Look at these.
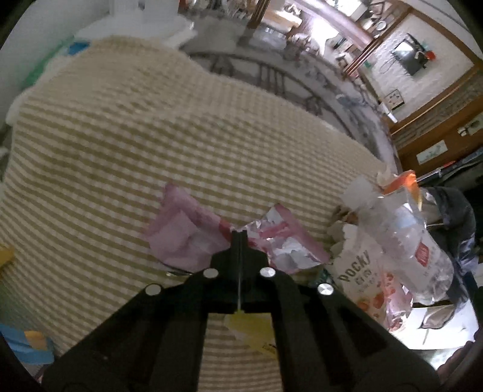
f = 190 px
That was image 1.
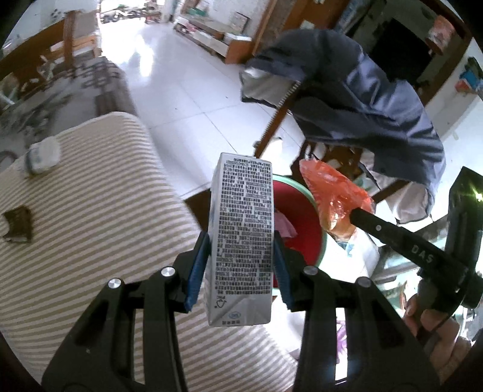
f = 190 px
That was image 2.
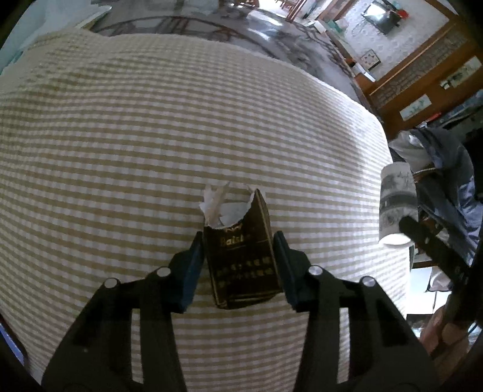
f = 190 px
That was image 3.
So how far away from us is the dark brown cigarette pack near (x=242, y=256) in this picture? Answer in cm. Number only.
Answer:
10.5
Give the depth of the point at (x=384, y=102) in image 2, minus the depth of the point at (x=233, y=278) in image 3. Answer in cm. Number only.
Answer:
16.3
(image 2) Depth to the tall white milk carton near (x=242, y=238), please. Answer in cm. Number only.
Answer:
10.5
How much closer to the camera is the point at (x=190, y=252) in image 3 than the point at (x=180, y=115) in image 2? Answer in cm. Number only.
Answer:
124.6
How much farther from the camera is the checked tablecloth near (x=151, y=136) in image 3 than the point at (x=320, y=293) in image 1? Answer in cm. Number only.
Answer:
8.0
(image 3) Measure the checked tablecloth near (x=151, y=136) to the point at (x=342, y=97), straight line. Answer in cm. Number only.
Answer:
32.8
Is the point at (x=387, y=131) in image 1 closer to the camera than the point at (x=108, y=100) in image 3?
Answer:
Nope
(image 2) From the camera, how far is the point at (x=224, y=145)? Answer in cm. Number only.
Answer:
131.3
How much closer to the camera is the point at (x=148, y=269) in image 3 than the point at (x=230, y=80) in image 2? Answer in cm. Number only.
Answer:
170.7
